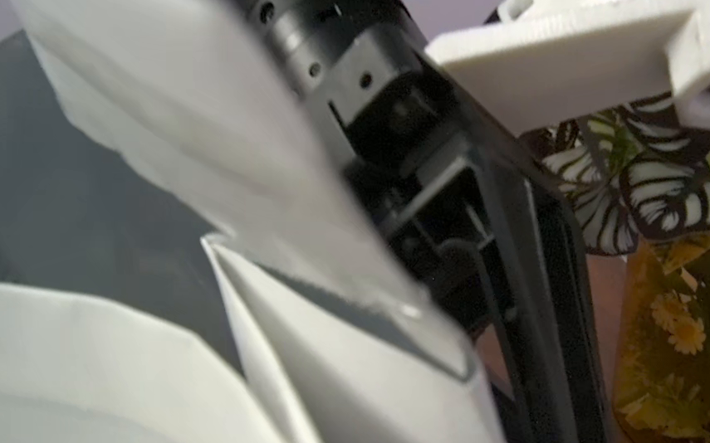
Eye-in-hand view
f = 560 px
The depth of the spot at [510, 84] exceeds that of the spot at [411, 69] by 2.5 centimeters.
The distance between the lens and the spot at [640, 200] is 21.7 centimeters.
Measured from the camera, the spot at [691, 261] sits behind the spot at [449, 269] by 16.9 centimeters.
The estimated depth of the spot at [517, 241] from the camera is 11.7 centimeters.
